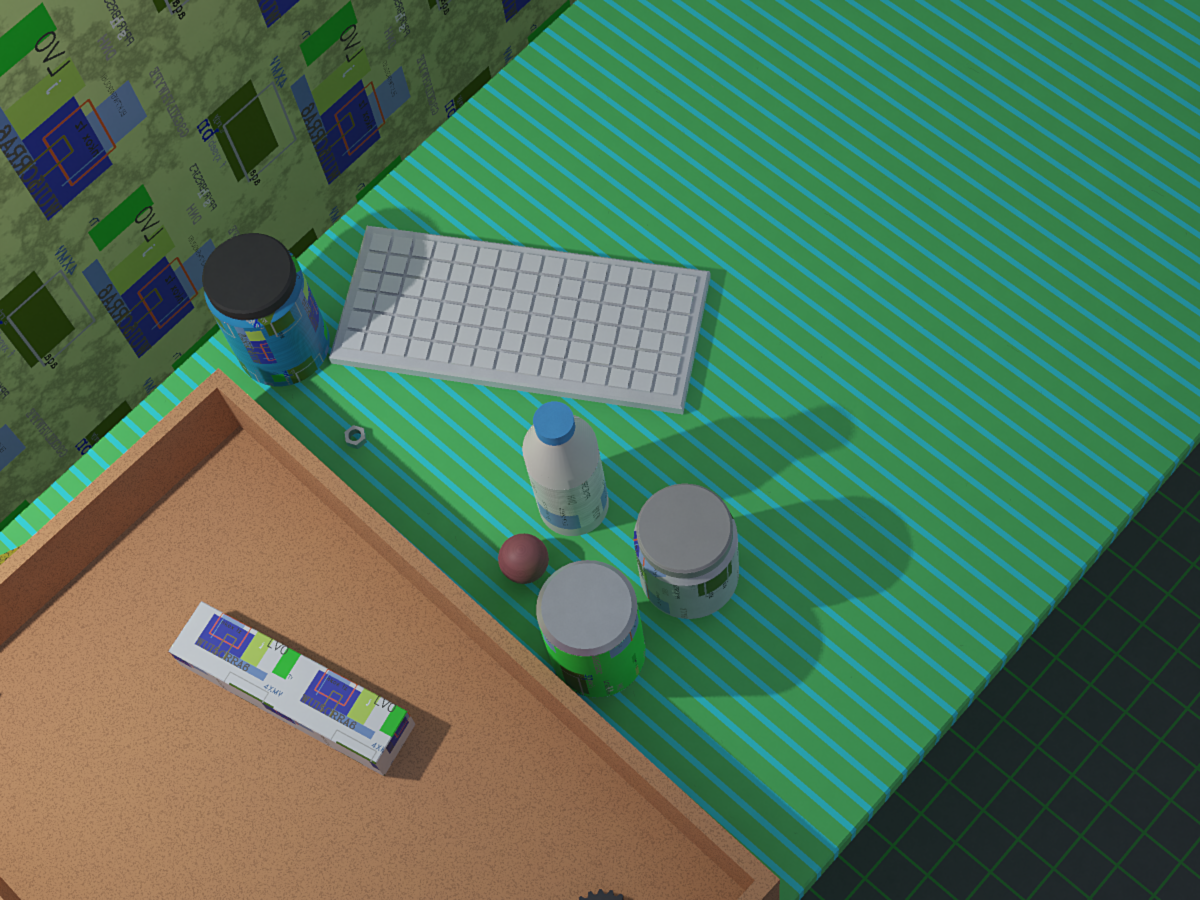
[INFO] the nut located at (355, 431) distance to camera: 1.59 m
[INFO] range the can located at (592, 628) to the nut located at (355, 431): 0.32 m
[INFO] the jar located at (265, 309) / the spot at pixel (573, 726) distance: 0.40 m
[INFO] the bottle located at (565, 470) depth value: 1.43 m
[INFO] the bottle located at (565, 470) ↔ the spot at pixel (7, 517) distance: 0.99 m
